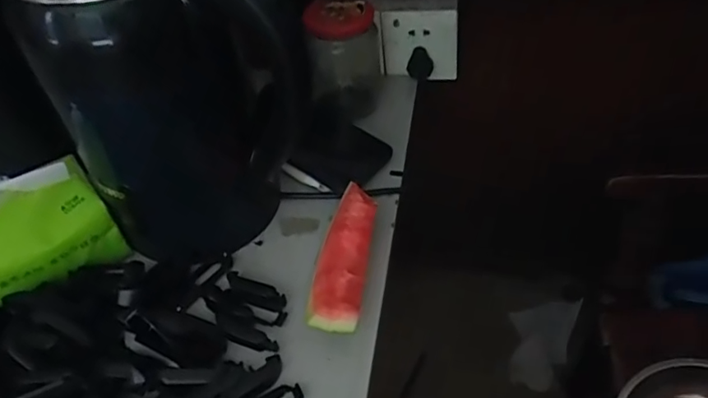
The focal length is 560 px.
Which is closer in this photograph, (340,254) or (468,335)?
(340,254)

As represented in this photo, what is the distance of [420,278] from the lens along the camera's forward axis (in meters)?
1.060

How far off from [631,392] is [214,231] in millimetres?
482

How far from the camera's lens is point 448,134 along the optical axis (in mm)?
728

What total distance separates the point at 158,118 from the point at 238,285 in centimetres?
14.7

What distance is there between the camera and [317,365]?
0.415 meters

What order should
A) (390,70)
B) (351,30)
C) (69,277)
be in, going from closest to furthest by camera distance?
(69,277)
(351,30)
(390,70)

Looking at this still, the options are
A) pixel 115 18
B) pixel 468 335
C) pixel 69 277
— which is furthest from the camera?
pixel 468 335

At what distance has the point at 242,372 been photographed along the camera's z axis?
1.341 ft

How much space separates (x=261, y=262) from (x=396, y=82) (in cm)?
31.2

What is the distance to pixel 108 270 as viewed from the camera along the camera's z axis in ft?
1.570

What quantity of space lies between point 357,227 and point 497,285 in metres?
0.678

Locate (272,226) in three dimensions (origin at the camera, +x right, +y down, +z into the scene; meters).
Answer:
(-0.075, 0.025, 0.517)

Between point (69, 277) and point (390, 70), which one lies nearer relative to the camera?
point (69, 277)

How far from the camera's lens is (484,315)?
40.96 inches

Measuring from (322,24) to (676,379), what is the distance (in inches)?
21.23

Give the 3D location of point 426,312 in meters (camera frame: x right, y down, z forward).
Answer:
(0.137, 0.213, 1.042)

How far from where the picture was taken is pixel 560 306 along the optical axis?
103.9 centimetres

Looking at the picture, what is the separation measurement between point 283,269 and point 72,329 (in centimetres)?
16.1

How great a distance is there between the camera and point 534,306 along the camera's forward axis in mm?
1046

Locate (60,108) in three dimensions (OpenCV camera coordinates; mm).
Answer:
(-204, -63, 397)

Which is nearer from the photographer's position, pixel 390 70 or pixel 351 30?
pixel 351 30

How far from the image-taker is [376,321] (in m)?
0.448
